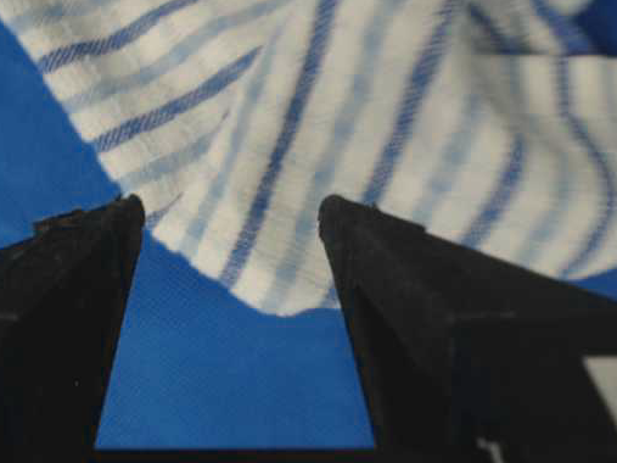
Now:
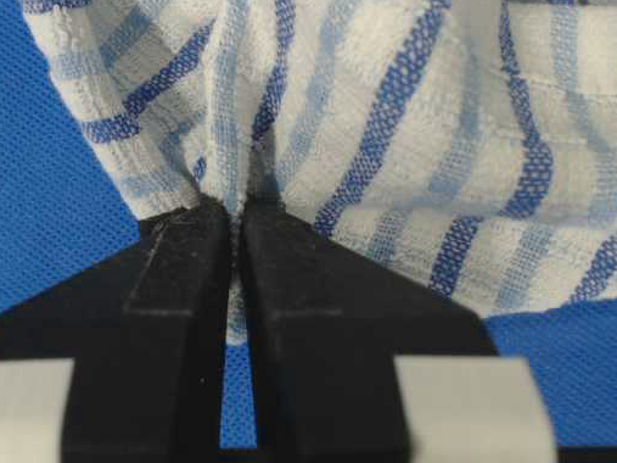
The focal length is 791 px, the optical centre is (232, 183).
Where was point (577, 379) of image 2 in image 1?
hidden
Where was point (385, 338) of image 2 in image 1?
on the gripper
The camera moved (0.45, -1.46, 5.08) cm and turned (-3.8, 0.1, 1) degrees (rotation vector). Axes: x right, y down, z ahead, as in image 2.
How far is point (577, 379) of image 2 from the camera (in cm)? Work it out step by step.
Match in image 1: hidden, so can't triangulate
Depth: about 15.9 cm
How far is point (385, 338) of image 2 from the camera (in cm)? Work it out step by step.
Match in image 1: it moves with the camera, so can't triangulate
Depth: about 7.8 cm
